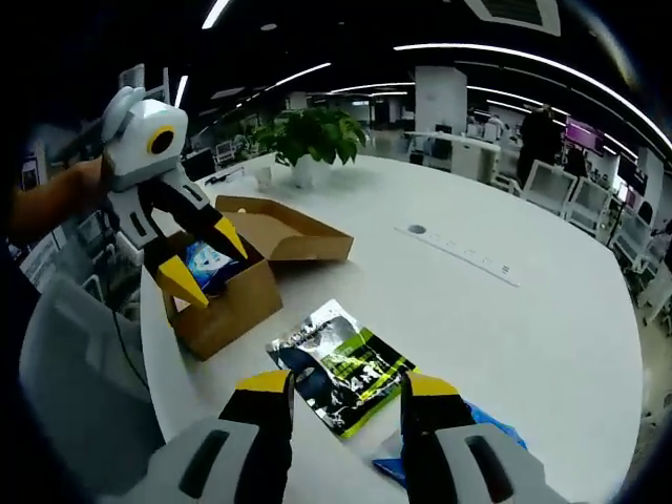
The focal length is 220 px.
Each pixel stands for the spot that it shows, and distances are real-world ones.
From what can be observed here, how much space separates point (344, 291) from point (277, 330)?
0.385 ft

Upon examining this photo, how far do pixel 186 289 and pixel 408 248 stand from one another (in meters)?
0.38

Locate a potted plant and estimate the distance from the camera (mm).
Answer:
[313,137], 592 mm

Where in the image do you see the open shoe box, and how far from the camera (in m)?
(215, 299), 0.231 m

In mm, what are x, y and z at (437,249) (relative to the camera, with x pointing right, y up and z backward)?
(180, 40, -413)

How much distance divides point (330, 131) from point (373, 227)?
34.1 centimetres

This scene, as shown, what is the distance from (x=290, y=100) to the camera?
4860mm

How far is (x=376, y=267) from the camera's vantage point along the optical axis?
382 millimetres

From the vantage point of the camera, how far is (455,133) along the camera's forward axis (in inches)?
159.19

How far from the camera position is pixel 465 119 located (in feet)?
12.60

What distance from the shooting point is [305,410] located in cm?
20.3

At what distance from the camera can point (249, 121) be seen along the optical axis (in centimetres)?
477.2

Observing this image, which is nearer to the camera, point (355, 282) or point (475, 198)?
point (355, 282)

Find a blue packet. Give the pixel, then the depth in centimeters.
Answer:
[207, 259], 37.9 centimeters

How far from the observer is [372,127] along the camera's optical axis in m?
5.08

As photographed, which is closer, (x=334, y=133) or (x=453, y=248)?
(x=453, y=248)

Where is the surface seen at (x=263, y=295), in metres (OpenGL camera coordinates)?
(-0.113, -0.035, -0.285)

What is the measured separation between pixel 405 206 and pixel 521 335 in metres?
0.44

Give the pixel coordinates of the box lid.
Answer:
(281, 229)

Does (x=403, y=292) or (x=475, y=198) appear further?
(x=475, y=198)

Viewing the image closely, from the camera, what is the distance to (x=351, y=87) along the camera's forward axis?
181.72 inches
